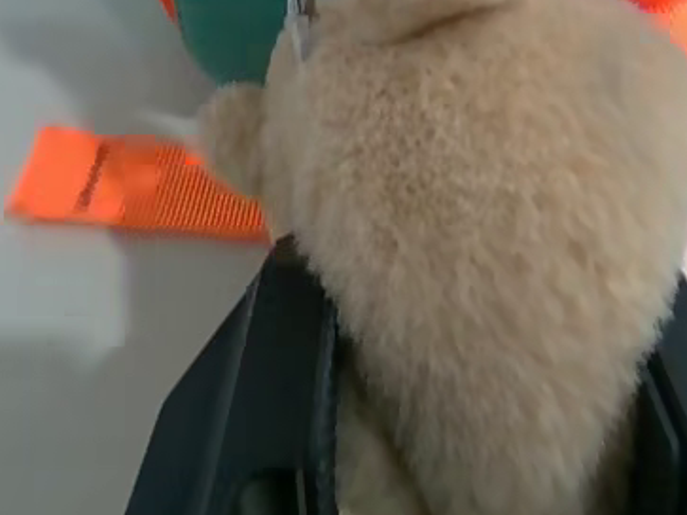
In this picture, how far from the camera is the bear at (493, 290)?
a) 0.06 m
b) 0.13 m
Answer:
a
What's the front-to-back distance from the spot at (678, 402) to the spot at (127, 152), relative to the camera?
a) 0.08 m
b) 0.12 m
Answer:
b
Estimate how far from the lens the spot at (366, 478) is.
a) 0.15 m
b) 0.07 m
Answer:
b
What depth would a depth sensor at the camera report for the spot at (528, 286)?
a) 0.06 m
b) 0.03 m
c) 0.27 m
d) 0.13 m
Answer:
a
Distance of the spot at (678, 258) from the lens?
a) 0.07 m
b) 0.27 m
c) 0.17 m
d) 0.11 m
Answer:
a
what is distance of the spot at (532, 19) to the camera
a) 0.04 m
b) 0.07 m
c) 0.03 m
d) 0.11 m
Answer:
b
Quick one: depth of the spot at (684, 512)?
a) 0.12 m
b) 0.06 m
Answer:
b
The bear at (493, 290) from the spot at (678, 258), distance? A rough figure will do.
Answer:
0.02 m
